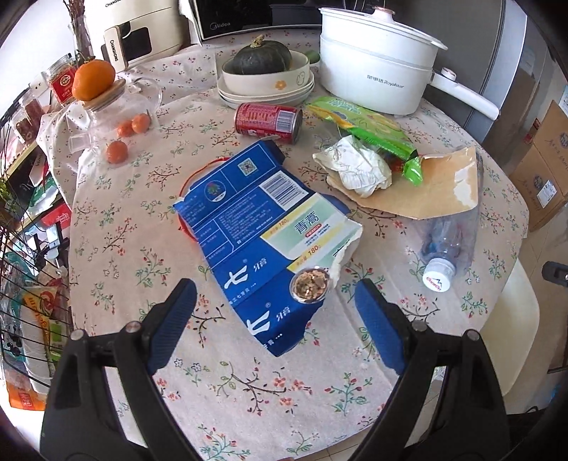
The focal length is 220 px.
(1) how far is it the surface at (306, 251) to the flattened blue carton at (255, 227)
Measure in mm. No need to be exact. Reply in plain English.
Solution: Estimated: 53 mm.
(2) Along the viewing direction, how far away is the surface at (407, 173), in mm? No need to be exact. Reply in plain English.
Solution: Depth: 203 mm.
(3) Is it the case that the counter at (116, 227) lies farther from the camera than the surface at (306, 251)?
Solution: Yes
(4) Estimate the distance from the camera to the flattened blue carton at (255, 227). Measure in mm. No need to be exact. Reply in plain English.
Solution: Maybe 199 mm.
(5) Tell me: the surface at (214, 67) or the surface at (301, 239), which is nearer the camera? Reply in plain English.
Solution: The surface at (301, 239) is closer to the camera.
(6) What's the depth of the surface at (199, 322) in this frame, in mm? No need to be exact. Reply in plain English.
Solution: 178 mm or so.
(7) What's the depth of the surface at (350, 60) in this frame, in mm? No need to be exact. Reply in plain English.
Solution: 260 mm, roughly.
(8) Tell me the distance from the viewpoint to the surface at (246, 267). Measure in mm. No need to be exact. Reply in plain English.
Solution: 179 mm, roughly.
